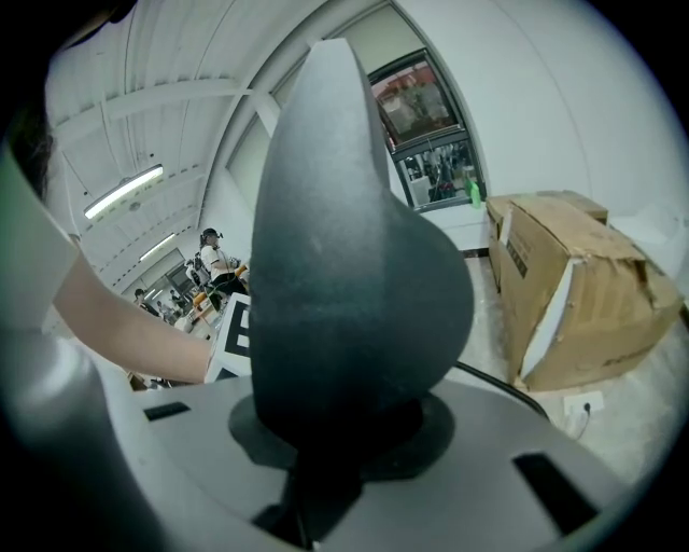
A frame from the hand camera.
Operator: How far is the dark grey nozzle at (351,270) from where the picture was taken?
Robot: approximately 5.8 centimeters
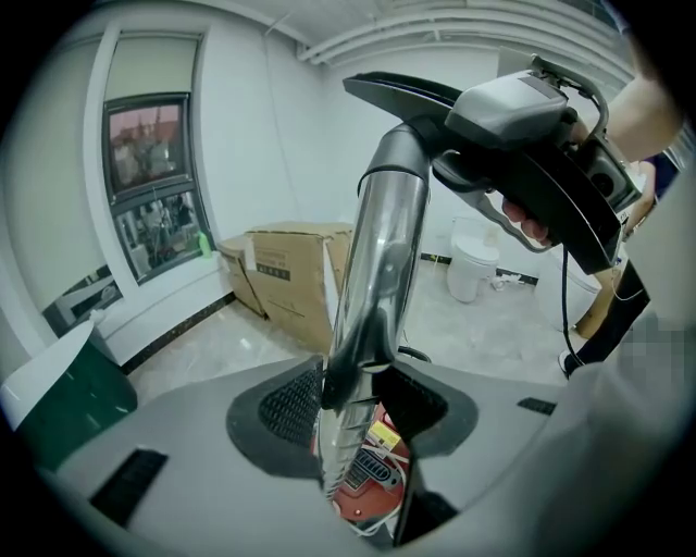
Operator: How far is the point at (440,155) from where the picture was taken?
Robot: approximately 9.0 centimeters
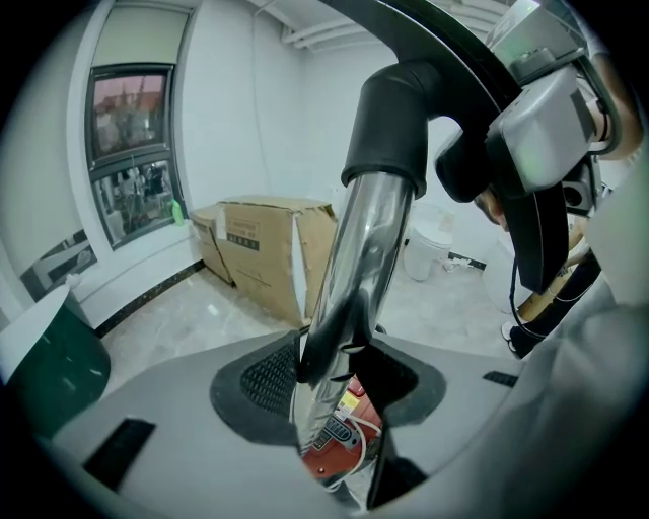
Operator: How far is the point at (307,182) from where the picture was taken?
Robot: approximately 201.3 centimeters
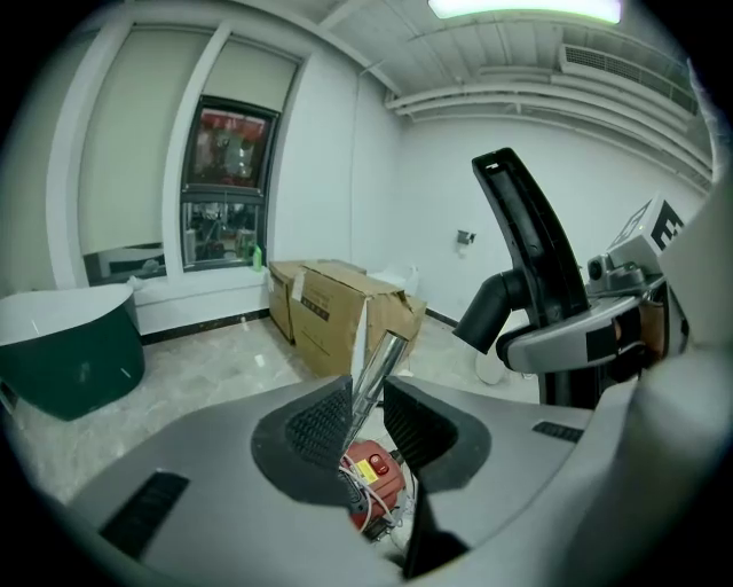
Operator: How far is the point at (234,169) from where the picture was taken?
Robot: approximately 104.3 centimeters
